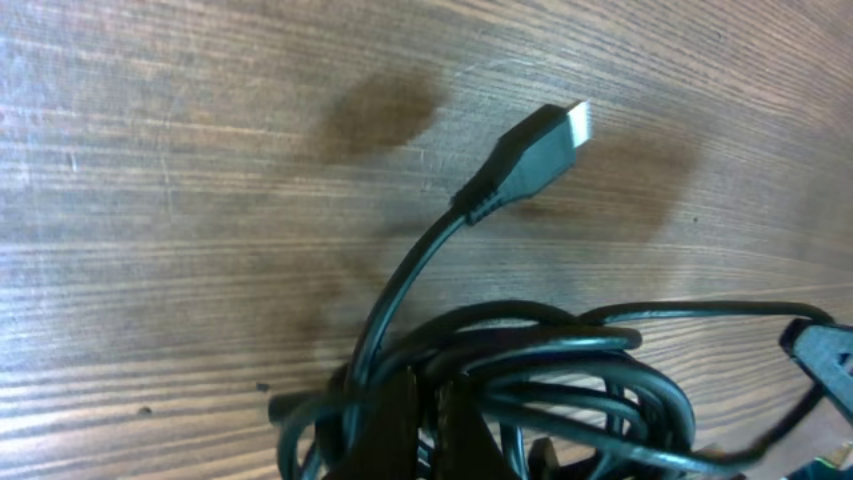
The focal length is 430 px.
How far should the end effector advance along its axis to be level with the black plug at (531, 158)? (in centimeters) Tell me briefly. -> The approach depth from the fingertips to the black plug at (531, 158) is about 5.0 cm.
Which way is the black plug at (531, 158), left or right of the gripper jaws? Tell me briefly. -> Relative to the end effector, the black plug at (531, 158) falls on the right.
